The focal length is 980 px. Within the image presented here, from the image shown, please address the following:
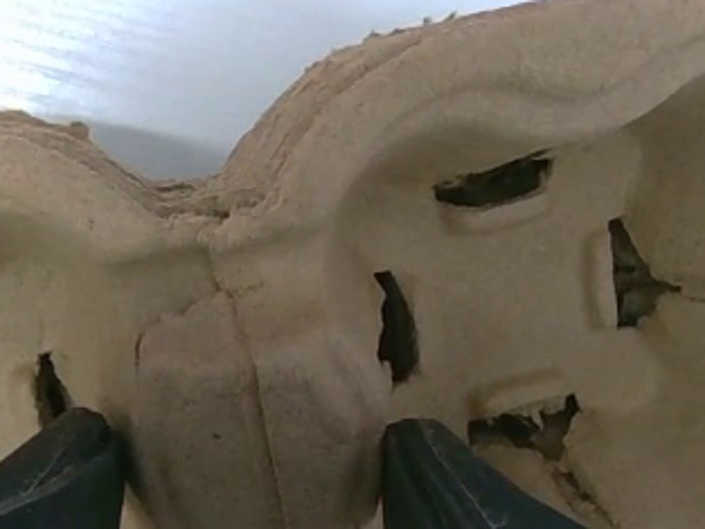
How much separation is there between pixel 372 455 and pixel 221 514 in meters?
0.023

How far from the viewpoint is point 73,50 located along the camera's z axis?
8.02 inches

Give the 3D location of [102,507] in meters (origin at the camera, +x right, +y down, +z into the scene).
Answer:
(-0.033, 0.032, 0.125)

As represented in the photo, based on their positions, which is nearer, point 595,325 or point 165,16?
point 595,325

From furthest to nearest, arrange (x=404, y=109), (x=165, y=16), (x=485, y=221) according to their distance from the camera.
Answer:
1. (x=165, y=16)
2. (x=485, y=221)
3. (x=404, y=109)

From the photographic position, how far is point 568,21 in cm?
13.0

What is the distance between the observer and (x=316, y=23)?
0.702 feet

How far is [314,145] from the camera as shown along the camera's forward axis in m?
0.124

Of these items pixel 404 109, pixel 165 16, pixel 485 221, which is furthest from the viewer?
pixel 165 16

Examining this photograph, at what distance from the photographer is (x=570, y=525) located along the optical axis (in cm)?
9.8

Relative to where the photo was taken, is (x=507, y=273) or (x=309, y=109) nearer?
(x=309, y=109)

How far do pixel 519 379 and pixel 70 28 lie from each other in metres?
0.116

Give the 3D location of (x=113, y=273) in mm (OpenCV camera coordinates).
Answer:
(-32, 1, 127)

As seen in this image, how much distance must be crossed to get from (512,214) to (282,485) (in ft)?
0.217

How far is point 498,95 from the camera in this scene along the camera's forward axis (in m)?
0.128

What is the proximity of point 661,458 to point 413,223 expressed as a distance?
58 mm

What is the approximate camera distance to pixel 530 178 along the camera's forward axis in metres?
0.172

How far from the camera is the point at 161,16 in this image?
0.207 metres

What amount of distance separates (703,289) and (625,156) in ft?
0.084

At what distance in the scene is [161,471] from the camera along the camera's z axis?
0.130 meters

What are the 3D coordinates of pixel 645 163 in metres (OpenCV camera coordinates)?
(0.048, -0.017, 0.169)

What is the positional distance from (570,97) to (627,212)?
0.050 meters
